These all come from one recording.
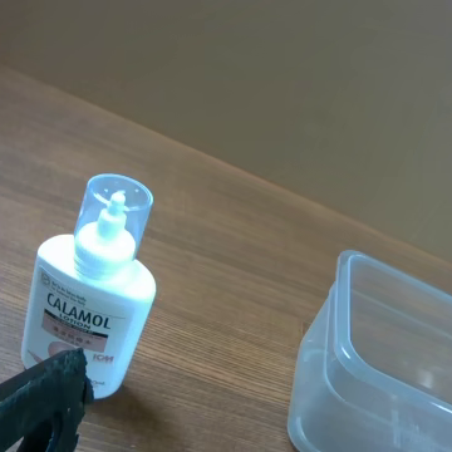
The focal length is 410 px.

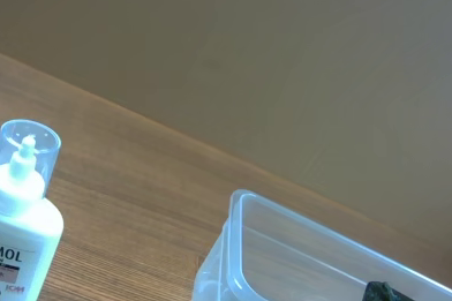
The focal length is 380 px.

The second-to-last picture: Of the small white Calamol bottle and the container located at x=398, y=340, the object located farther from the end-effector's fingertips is the container.
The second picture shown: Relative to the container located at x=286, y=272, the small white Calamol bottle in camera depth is closer.
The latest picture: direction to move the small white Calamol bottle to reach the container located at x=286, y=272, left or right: right
